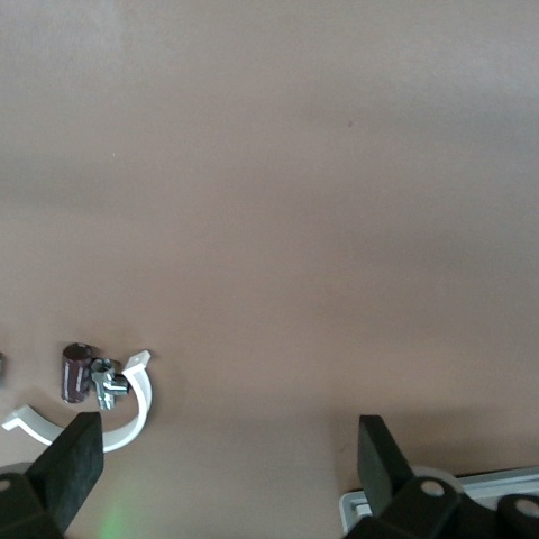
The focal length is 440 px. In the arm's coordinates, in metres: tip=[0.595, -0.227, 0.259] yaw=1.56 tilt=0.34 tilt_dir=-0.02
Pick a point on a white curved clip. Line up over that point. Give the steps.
White curved clip: pixel (23, 418)
Where the gripper would land: (246, 222)
Error right in the picture ≈ -0.264 m
Error up in the picture ≈ -0.229 m
Picture right, in the arm's axes = (cos(yaw), sin(yaw)) = (cos(1.56), sin(1.56)) = (0.011, 1.000)
Picture up, in the arm's axes = (-sin(yaw), cos(yaw)) = (-1.000, 0.011)
Move = error right × picture right + error up × picture up = -0.264 × (0.011, 1.000) + (-0.229) × (-1.000, 0.011) = (0.226, -0.267) m
New position = tip + move = (0.595, -0.227) + (0.226, -0.267) = (0.821, -0.494) m
Distance to move = √(0.226² + (-0.267)²) = 0.350 m
Lined up before the move (within 0.02 m)? 0.350 ≥ 0.02, so no
